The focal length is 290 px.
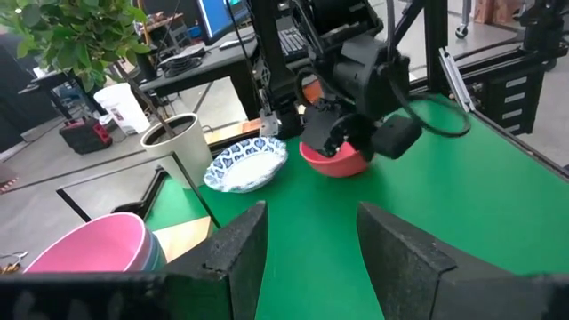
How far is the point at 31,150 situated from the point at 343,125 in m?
5.82

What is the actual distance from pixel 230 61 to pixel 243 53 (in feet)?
0.17

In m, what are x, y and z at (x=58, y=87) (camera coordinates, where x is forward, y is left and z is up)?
(3.900, 3.132, 1.029)

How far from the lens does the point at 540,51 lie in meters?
0.63

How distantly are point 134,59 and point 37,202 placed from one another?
3.36 m

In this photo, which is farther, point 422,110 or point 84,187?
point 84,187

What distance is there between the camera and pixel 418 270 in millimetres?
66

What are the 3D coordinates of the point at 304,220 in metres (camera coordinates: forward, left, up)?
(0.475, -0.029, -0.096)

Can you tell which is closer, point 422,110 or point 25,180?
point 422,110

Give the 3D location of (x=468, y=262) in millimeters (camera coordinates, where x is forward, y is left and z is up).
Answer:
(62, -39, -22)

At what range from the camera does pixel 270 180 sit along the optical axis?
1.941 feet

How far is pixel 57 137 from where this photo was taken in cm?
464.0

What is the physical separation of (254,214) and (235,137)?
71.3 cm

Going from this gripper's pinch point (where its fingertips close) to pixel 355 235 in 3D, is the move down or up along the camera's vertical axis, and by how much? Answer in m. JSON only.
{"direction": "down", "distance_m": 0.087}

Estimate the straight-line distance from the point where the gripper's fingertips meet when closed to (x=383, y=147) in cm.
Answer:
27.1

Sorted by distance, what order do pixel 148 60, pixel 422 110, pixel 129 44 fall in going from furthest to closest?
pixel 148 60 → pixel 422 110 → pixel 129 44

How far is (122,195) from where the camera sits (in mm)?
2597

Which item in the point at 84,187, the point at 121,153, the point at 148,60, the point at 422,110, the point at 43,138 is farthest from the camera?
the point at 43,138

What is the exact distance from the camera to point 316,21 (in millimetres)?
321

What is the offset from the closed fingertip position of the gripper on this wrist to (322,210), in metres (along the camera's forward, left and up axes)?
(0.373, -0.049, -0.060)

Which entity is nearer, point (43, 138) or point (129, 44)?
point (129, 44)

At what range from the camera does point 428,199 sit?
43.3cm

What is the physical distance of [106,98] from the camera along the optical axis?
11.368 feet

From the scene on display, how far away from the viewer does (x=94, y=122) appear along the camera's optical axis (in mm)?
3566

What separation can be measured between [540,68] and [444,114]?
27.1 cm

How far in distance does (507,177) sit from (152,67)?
1.15 meters

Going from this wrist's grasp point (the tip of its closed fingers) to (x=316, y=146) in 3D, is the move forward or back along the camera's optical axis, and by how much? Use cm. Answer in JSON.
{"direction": "forward", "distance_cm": 26.8}
